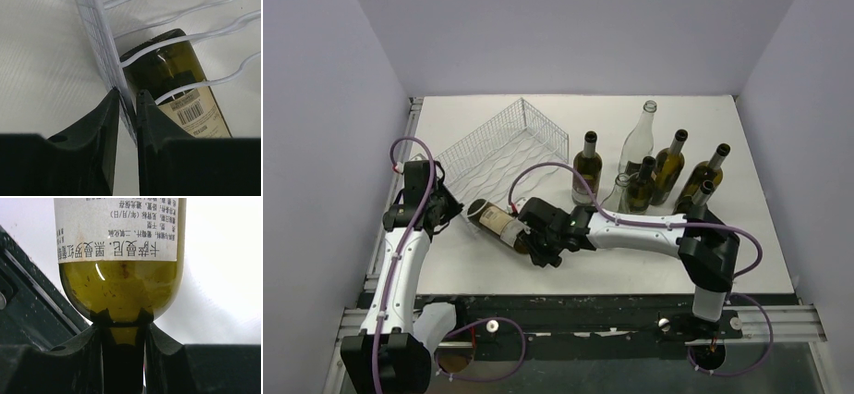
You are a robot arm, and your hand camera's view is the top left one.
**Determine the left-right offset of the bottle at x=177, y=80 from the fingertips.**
40 millimeters right

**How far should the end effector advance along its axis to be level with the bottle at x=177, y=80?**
about 43 millimeters

